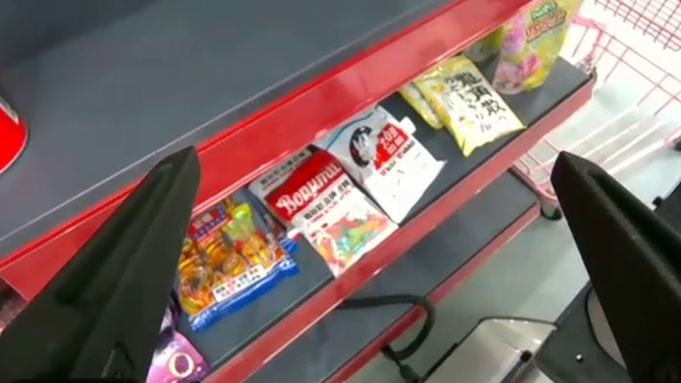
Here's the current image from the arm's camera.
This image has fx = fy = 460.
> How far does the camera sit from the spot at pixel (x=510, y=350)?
90.8cm.
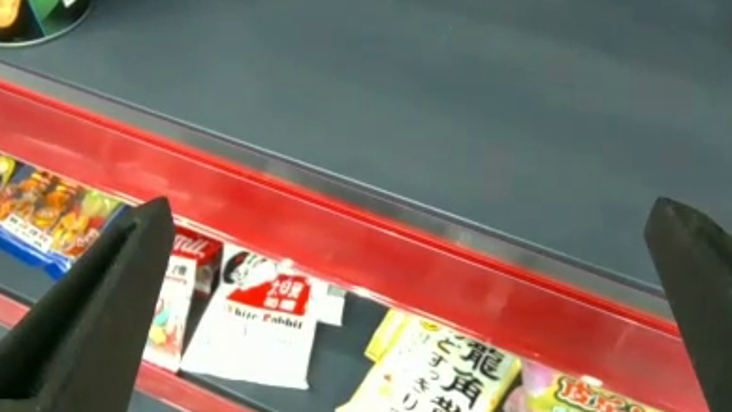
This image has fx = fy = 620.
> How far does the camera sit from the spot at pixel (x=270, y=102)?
29.7cm.
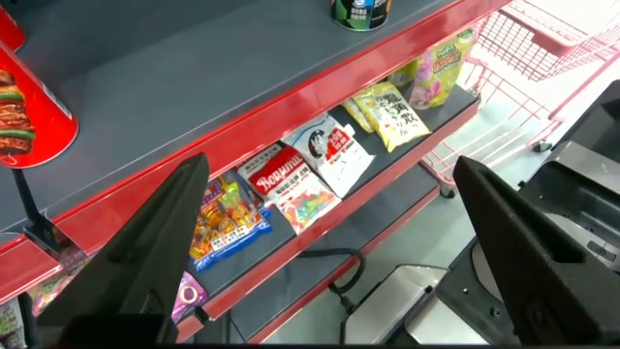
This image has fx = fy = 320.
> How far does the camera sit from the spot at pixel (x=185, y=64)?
32.5cm.
